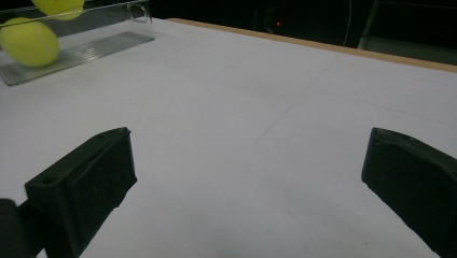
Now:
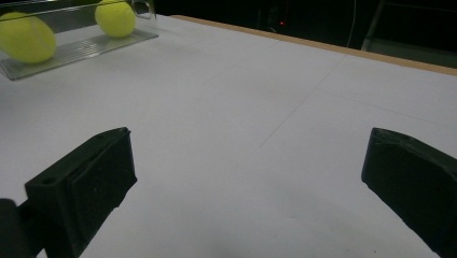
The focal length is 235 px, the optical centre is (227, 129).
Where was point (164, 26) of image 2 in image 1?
[160, 29]
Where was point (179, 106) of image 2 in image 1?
[176, 108]
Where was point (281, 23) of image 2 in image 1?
[278, 23]
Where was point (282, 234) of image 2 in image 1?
[278, 229]
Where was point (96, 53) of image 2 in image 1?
[93, 57]
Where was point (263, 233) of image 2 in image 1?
[260, 228]
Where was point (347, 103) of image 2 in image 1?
[342, 101]
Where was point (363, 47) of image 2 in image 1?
[360, 46]
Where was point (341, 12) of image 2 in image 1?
[336, 11]
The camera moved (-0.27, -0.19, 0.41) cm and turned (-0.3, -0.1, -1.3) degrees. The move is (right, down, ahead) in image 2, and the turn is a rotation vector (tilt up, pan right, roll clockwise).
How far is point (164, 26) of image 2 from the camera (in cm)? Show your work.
In image 1: (160, 29)
Lens distortion: small
With the camera's turn undone = (160, 29) rotated by (0.3, 0.1, 1.3) degrees = (163, 26)
Disparity in x = 163 - 164 = -1 px, too small to triangulate
Depth by eye ≈ 51.2 cm
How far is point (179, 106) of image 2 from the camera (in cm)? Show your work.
In image 1: (176, 108)
Lens distortion: small
With the camera's turn undone = (176, 108) rotated by (0.3, 0.1, 1.3) degrees = (177, 106)
Disparity in x = 177 - 179 = -2 px, too small to triangulate
Depth by eye ≈ 25.6 cm
